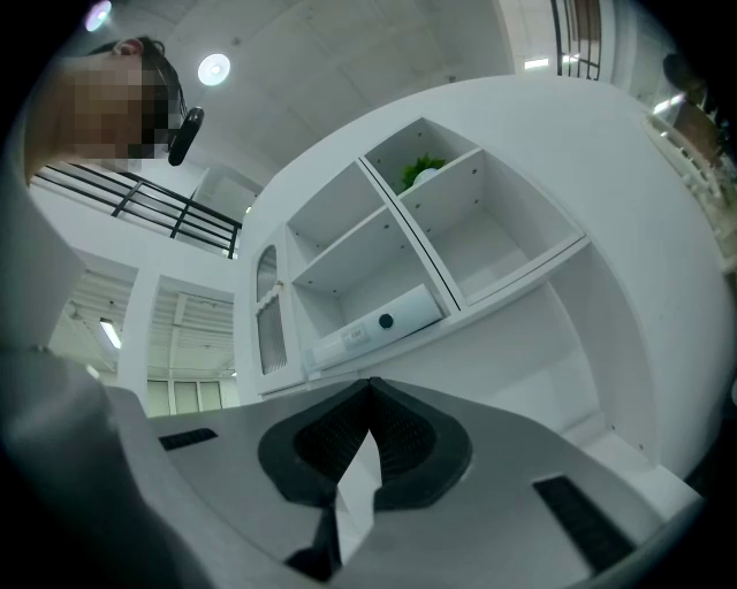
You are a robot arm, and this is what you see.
To grasp the white box at x=374, y=326, the gripper must open about 6.7 cm.
